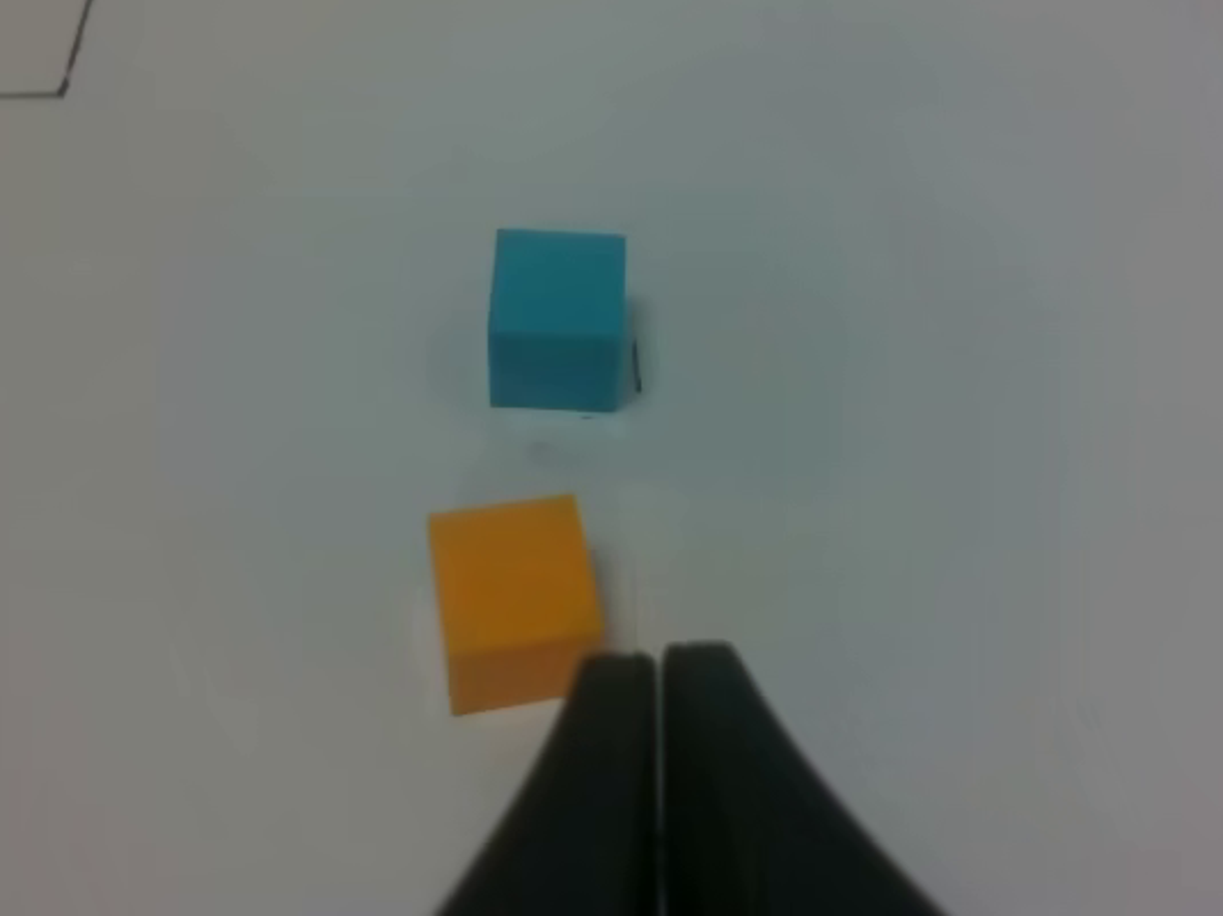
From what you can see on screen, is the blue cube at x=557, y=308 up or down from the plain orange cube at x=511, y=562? up
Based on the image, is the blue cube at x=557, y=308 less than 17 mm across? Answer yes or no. no
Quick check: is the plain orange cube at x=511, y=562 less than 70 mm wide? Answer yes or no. yes
